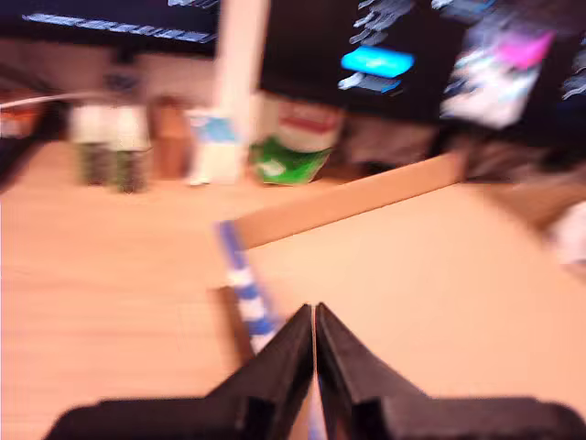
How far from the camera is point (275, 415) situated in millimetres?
72

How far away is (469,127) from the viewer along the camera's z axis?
19.68 inches

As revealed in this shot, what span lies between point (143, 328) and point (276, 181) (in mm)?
277

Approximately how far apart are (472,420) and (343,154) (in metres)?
0.613

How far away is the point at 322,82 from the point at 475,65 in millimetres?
172

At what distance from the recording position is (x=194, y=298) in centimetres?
33.0

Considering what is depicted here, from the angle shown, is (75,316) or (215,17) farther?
(215,17)

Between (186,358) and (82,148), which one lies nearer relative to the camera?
(186,358)

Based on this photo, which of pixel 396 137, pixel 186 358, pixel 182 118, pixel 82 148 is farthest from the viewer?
pixel 396 137

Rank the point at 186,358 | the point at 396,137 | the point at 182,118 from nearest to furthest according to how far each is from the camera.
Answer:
the point at 186,358 → the point at 182,118 → the point at 396,137

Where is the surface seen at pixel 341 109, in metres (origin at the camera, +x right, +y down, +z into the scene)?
(0.044, -0.140, 0.487)

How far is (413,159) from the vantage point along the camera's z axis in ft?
2.189

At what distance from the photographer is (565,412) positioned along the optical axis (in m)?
0.055

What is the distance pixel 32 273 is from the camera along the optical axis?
1.035 feet

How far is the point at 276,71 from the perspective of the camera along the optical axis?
0.461 metres

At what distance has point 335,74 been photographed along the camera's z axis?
18.32 inches

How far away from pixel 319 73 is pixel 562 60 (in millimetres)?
274

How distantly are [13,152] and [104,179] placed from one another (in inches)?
3.79

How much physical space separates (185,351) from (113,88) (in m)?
0.409

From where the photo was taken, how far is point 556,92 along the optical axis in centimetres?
48.2

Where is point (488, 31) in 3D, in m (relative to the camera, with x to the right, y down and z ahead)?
(0.201, -0.214, 0.452)

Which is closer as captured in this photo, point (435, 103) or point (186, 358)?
point (186, 358)

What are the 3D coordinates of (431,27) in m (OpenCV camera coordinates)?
(0.138, -0.217, 0.448)
